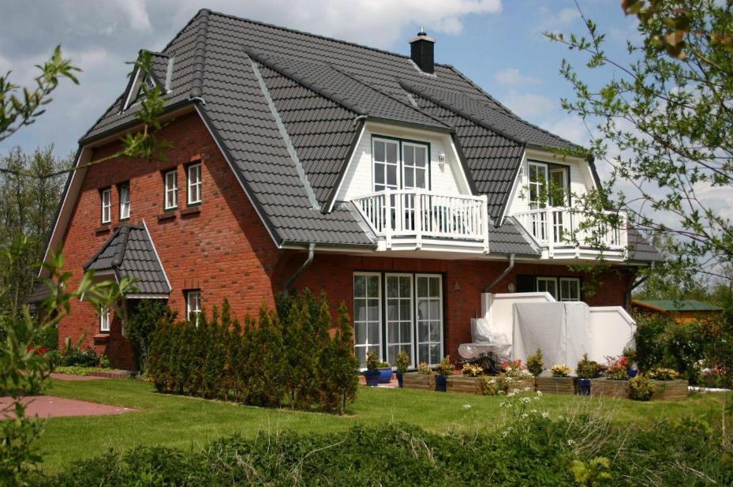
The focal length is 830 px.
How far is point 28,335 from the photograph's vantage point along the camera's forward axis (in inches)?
134

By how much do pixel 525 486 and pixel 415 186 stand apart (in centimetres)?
1215

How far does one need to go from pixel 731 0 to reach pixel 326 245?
12090 mm

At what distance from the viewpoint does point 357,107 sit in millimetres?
18429

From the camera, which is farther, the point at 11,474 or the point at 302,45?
the point at 302,45

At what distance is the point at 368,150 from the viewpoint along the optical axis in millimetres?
18890

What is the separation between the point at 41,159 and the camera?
129ft

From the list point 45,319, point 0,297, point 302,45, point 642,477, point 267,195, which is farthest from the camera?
point 302,45

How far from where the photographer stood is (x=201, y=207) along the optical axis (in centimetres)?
1937

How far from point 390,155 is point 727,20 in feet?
47.4

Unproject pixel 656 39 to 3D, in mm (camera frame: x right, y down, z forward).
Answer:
(1173, -823, 3350)

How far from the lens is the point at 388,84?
24.2 meters

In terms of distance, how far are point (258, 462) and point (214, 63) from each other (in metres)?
15.2

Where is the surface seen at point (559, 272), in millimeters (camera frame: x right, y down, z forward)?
(5292, 798, 22755)

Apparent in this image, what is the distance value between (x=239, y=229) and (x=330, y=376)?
5883 mm

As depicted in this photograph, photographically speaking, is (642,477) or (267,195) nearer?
(642,477)

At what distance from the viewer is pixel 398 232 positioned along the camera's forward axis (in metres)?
17.5

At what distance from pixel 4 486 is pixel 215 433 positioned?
20.2 ft

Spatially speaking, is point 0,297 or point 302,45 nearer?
point 0,297

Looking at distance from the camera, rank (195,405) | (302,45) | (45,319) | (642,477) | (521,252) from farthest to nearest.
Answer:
(302,45) > (521,252) > (195,405) > (642,477) > (45,319)

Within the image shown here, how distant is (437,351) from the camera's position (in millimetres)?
20037

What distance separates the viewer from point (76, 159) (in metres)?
25.5

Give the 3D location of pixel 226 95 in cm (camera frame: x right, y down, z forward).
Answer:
(-336, -356, 1994)
